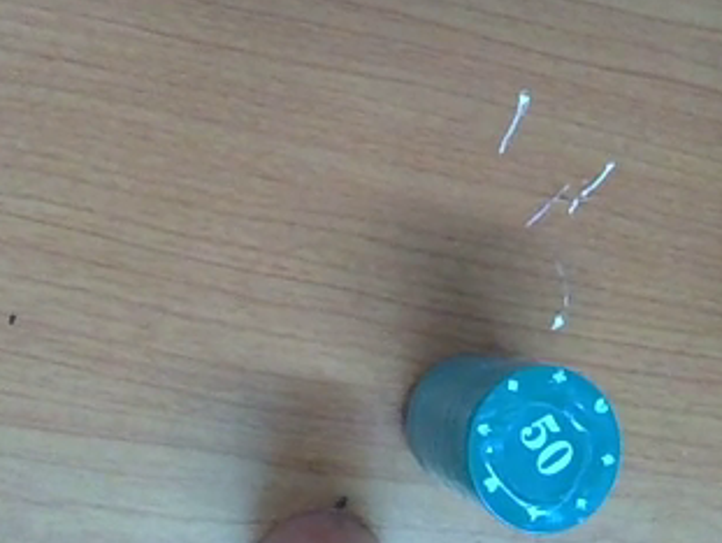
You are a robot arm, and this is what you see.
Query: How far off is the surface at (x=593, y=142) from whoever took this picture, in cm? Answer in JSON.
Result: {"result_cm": 27.0}
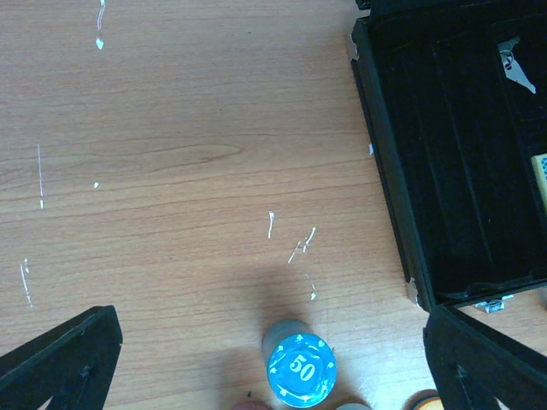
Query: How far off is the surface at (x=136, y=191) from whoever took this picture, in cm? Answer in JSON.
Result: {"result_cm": 24.1}
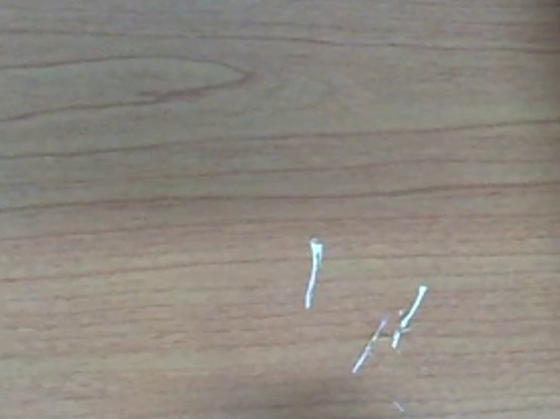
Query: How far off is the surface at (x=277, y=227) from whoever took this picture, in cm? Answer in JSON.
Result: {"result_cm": 22.5}
